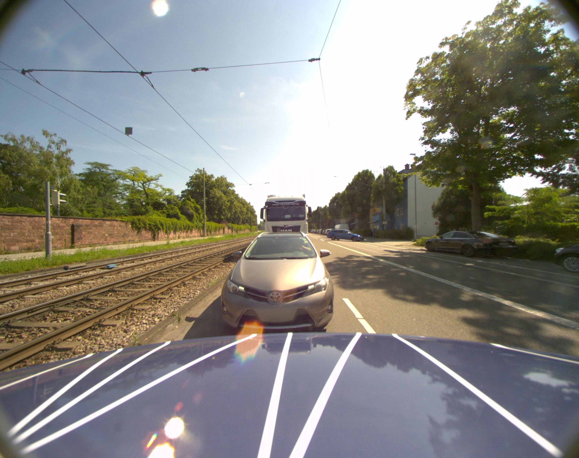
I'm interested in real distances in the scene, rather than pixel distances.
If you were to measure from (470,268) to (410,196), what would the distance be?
2584 centimetres

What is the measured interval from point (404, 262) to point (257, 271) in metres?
8.31

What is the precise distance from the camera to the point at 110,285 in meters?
6.29

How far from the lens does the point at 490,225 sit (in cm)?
1785

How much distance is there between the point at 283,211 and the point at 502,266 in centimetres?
1137

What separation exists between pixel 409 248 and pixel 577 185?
18.2 meters

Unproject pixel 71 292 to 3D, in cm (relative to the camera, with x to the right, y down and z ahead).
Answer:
(-612, 170, 566)

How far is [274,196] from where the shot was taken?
12856 mm

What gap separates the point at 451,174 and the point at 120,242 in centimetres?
2580

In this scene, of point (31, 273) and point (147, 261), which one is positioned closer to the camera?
point (31, 273)

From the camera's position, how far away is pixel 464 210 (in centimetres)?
1874

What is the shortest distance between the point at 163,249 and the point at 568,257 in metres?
20.1

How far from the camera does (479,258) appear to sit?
11.4m

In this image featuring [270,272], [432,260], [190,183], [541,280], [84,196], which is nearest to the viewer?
[270,272]

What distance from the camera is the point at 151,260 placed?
11.1 metres

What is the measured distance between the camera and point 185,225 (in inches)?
1089

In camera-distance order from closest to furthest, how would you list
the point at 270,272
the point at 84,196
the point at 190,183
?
the point at 270,272
the point at 84,196
the point at 190,183

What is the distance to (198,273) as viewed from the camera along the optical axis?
7.15 m

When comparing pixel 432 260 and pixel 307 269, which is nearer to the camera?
pixel 307 269

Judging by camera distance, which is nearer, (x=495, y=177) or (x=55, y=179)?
(x=495, y=177)

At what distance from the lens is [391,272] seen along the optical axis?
7.30m

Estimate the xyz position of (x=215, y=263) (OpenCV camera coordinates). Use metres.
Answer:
(-3.78, 1.63, 10.20)

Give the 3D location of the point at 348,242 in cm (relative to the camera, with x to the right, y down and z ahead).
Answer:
(661, 133, 2334)
